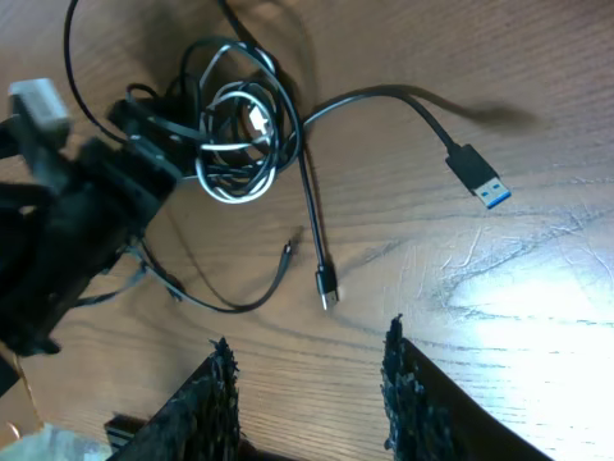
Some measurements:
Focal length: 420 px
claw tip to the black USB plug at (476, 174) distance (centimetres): 19.5
